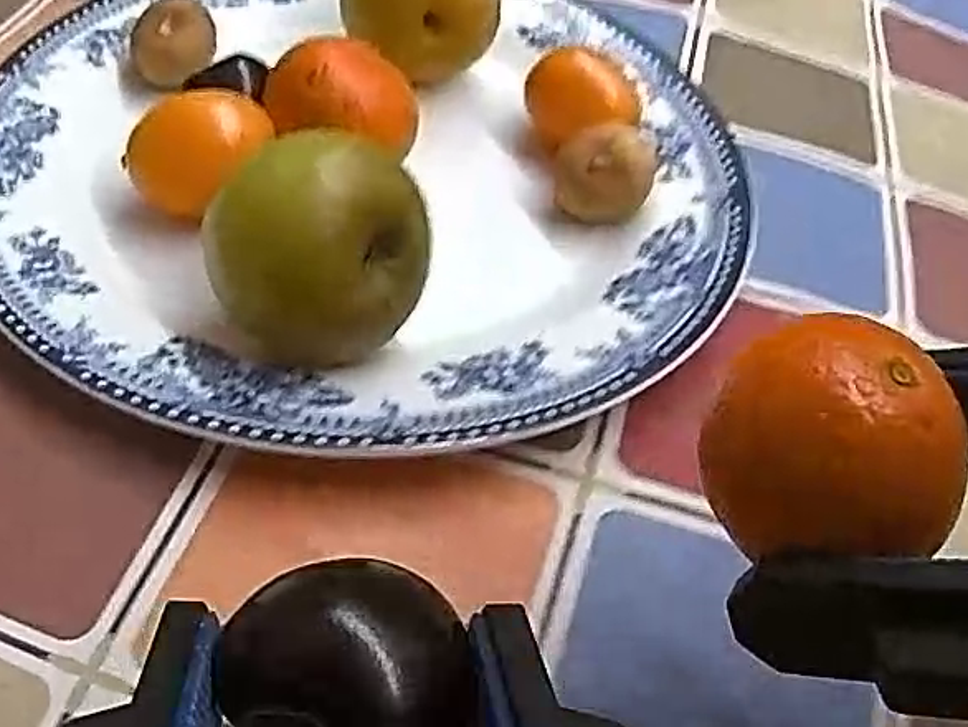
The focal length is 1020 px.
How broad is the green apple at pixel (313, 233)? Reply in plain English. -> To fit around the green apple at pixel (313, 233), the fingers should spread 1.8 inches.
How far does the blue-and-white plate at pixel (540, 323) sit from the green apple at pixel (313, 233)? Reply in plain English. -> The vector from the green apple at pixel (313, 233) to the blue-and-white plate at pixel (540, 323) has a length of 2.5 inches.
camera to the green apple at pixel (313, 233) distance pls
Reply in plain English. -> The green apple at pixel (313, 233) sits 7.8 inches from the camera.
